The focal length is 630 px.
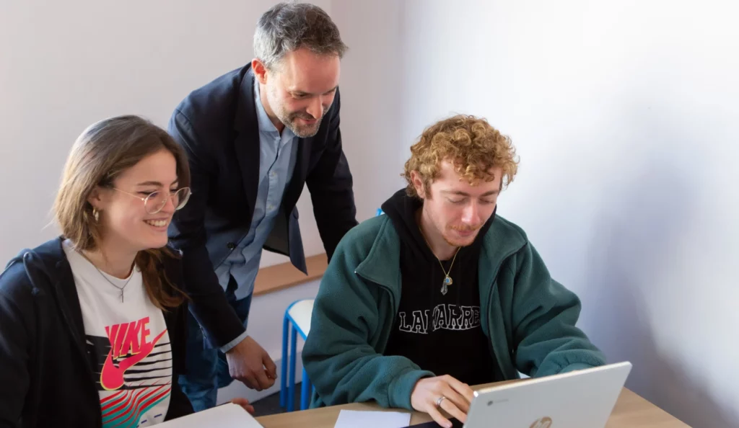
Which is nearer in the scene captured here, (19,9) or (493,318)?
(493,318)

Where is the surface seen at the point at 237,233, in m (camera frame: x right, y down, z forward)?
(-0.36, 0.05, 1.70)

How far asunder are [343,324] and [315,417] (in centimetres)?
23

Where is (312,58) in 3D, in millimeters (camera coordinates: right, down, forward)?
(-124, -337, 1362)

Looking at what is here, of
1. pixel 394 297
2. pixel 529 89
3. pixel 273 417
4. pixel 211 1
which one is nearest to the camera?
pixel 273 417

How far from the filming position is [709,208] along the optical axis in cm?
136

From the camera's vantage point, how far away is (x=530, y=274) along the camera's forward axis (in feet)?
4.79

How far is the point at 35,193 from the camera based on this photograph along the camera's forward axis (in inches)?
80.4

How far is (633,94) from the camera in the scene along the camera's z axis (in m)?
1.50

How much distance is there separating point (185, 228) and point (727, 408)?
50.8 inches

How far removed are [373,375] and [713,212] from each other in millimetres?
805

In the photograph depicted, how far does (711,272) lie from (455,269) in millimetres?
552

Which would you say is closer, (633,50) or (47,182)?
(633,50)

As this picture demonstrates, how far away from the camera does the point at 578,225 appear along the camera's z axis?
1718 millimetres

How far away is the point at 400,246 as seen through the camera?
143cm

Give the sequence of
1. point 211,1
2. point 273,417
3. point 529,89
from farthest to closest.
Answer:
point 211,1 → point 529,89 → point 273,417

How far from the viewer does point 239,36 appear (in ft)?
8.23

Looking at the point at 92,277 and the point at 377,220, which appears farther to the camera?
the point at 377,220

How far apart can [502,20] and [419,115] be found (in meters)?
0.55

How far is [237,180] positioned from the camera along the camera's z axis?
1601 millimetres

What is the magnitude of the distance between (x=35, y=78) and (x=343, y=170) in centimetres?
101

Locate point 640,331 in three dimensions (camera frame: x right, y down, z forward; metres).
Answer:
(0.67, 0.29, 1.57)

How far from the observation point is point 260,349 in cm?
158
